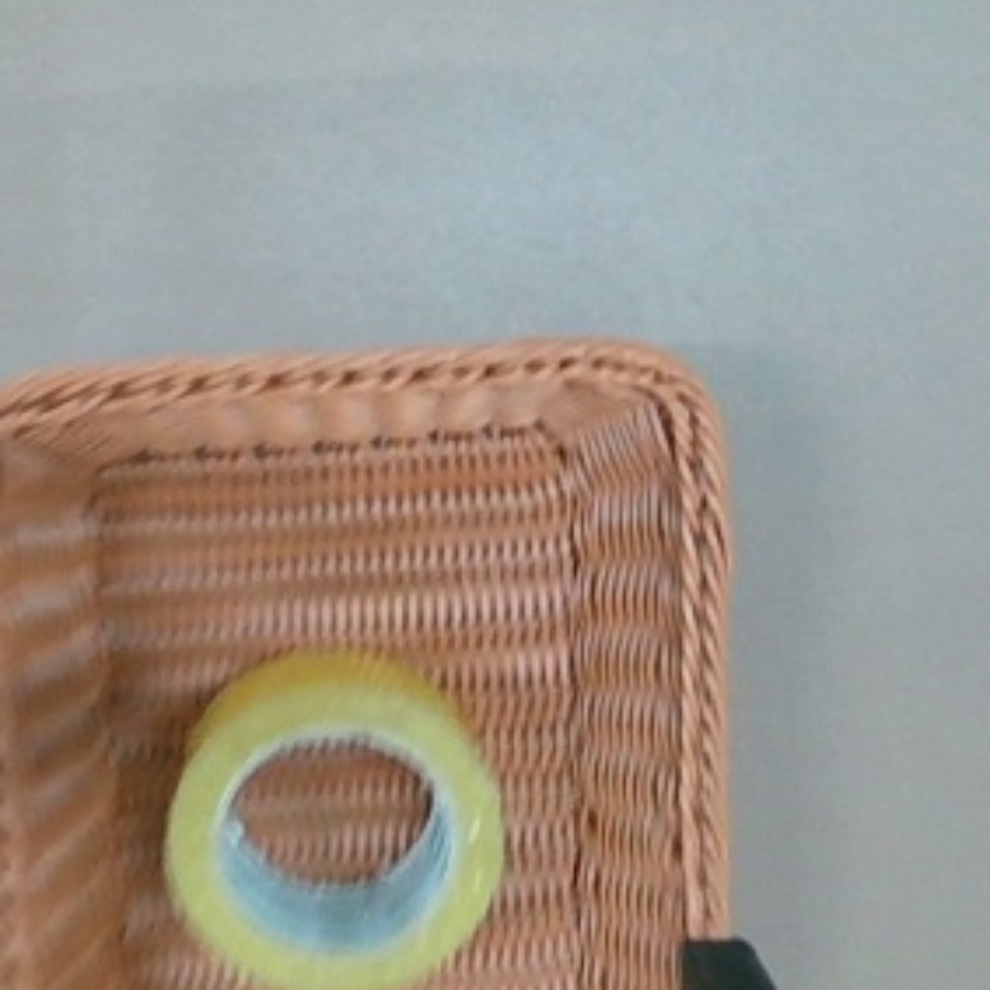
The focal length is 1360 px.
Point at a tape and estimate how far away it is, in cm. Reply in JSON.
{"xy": [306, 939], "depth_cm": 46.1}
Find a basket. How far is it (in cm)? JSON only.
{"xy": [491, 519], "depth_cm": 48.8}
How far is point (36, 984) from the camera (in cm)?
45.1
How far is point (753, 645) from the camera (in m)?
0.501
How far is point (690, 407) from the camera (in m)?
0.427
